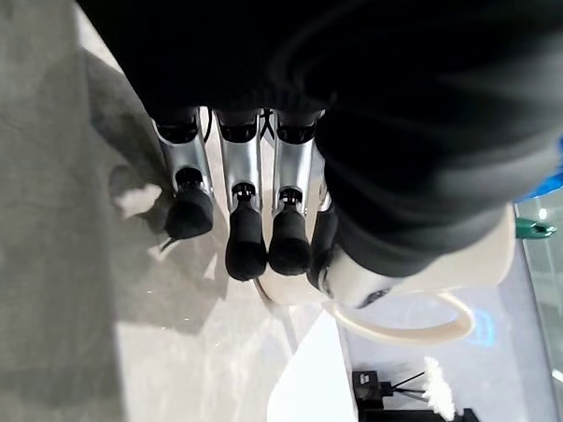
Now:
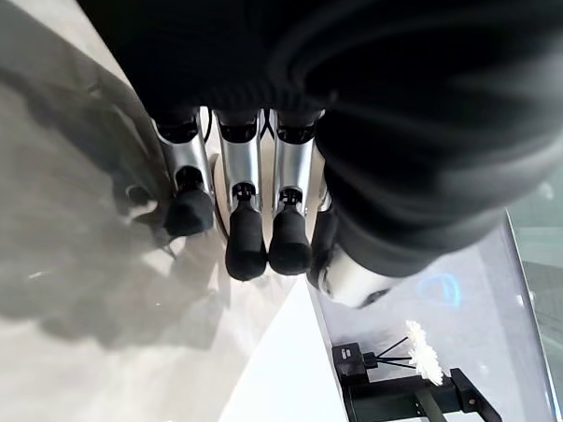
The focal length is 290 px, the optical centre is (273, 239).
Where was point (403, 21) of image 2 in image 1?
on the gripper
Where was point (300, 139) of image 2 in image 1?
on the gripper
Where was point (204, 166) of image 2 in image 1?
on the gripper
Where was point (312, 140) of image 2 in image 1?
on the gripper
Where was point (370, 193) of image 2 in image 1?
on the gripper
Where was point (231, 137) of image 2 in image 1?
on the gripper
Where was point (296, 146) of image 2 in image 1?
on the gripper
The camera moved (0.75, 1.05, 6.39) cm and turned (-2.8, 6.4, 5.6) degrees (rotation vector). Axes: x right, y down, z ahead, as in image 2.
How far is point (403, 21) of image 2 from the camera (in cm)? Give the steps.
Match in image 1: it moves with the camera, so can't triangulate
Depth ≈ 4.3 cm
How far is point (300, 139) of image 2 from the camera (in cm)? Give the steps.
Match in image 1: it moves with the camera, so can't triangulate
Depth ≈ 12.3 cm
